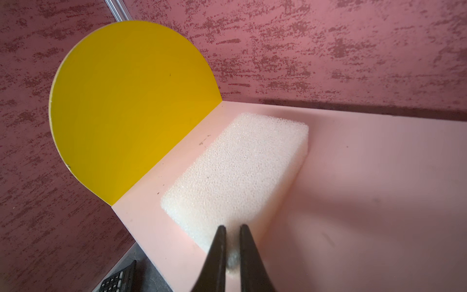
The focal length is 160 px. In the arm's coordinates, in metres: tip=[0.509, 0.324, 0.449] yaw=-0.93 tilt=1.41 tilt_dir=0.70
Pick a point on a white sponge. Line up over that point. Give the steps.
White sponge: pixel (231, 190)
Where the gripper would land: (228, 235)
Offset right in the image ≈ 0.003 m
Offset up in the image ≈ 0.027 m
Image right, in the arm's axes = (cos(yaw), sin(yaw)) = (cos(-0.93), sin(-0.93)) = (0.598, -0.802)
Image up, in the arm's axes = (-sin(yaw), cos(yaw)) = (0.802, 0.598)
Move = offset right * image right + offset up * image up = 0.003 * (0.598, -0.802) + 0.027 * (0.802, 0.598) = (0.023, 0.014) m
Goal = tip + move = (0.509, 0.324) + (0.023, 0.014) = (0.532, 0.338) m
Length of the move = sqrt(0.023^2 + 0.014^2) = 0.027 m
Lined up to begin with (within 0.02 m)? 0.027 >= 0.02, so no
